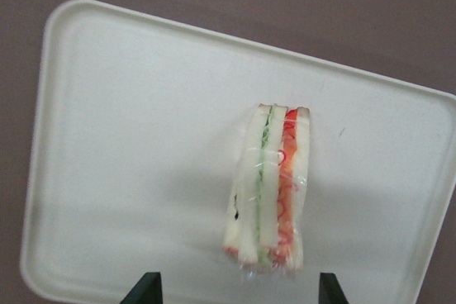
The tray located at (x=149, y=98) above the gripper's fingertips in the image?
Yes.
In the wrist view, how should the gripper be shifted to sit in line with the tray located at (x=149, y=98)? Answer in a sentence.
Move 8.9 cm to the left and 10.2 cm up to align with the tray located at (x=149, y=98).
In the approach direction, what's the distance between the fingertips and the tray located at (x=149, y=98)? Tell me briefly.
13.4 cm from the fingertips.
